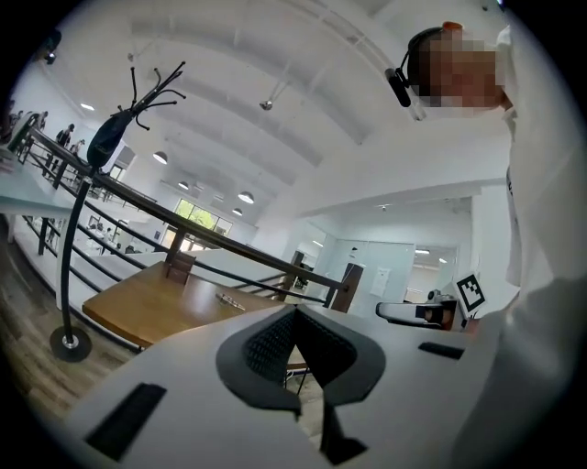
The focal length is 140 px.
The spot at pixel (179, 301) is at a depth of 16in.
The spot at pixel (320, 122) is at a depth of 95in.
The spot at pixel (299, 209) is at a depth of 135in.
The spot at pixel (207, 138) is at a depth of 145in.
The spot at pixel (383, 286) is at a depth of 110in.
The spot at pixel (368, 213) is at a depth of 151in.
